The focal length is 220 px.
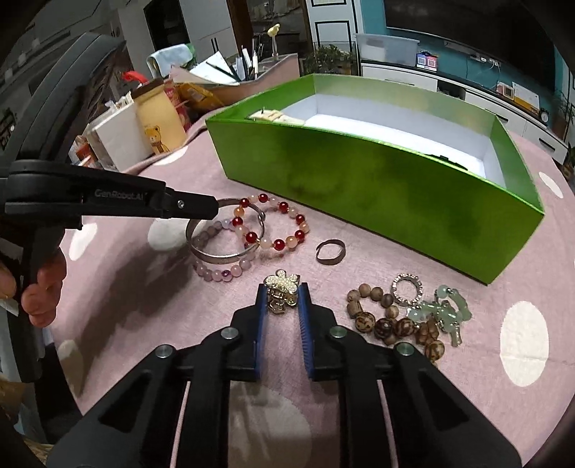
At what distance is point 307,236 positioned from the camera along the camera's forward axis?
166 mm

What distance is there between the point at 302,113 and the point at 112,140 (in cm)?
33.7

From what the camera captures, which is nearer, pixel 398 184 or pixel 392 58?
pixel 398 184

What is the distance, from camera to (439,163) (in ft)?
0.288

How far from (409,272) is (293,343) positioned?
0.291 feet

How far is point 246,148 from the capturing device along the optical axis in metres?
0.179

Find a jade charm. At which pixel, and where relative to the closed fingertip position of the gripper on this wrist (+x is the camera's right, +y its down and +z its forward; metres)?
(446, 313), offset (0.091, 0.009, -0.034)

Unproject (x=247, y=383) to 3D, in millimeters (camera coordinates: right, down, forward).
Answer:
(-21, 84, 103)

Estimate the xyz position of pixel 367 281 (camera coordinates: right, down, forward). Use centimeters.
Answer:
(5.4, 3.1, 13.4)

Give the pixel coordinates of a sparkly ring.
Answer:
[406,290]

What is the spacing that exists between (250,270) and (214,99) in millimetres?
402

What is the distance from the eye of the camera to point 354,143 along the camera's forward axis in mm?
114

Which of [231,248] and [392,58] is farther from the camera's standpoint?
[392,58]

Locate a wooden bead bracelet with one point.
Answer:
[388,324]

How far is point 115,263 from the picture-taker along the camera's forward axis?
0.593 feet

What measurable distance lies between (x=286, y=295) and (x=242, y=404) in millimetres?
71

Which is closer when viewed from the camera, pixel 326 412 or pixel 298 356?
pixel 326 412

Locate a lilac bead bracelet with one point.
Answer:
(219,272)

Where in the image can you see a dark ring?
(331, 250)

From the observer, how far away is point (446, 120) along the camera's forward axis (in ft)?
0.652

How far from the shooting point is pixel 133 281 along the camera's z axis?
0.533 feet

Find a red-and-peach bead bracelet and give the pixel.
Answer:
(284,230)

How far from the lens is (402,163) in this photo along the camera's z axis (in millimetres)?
103
